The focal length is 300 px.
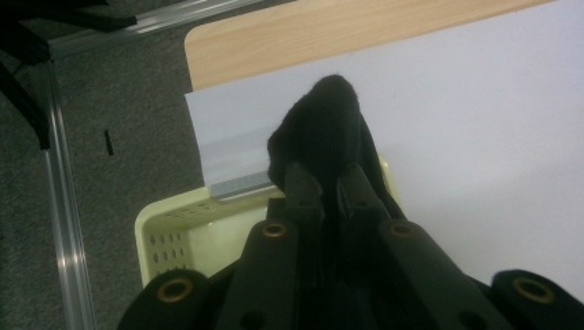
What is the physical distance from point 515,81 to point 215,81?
13.79 inches

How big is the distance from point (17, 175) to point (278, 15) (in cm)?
119.9

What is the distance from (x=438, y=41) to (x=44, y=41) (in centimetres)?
138.8

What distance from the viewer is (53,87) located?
1108mm

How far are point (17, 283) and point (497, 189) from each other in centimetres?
138.3

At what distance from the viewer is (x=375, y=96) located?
1.108 ft

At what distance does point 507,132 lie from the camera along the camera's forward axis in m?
0.324

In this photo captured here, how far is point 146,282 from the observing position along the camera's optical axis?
0.756 ft

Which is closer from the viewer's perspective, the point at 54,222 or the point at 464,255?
the point at 464,255

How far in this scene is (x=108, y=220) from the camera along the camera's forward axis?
1011 mm

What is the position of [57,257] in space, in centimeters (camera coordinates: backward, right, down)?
(-100.1, -79.4, 31.3)

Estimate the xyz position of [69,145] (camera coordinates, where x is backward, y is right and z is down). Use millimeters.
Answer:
(-1065, -800, -73)

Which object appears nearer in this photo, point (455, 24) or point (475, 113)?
point (475, 113)

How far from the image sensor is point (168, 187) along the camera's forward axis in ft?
3.355

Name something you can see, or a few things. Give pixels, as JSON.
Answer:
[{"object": "cloth", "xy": [324, 129]}]

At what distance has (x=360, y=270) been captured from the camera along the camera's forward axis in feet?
0.276

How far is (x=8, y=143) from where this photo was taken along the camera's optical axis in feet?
3.546

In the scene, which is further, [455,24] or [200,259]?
[455,24]
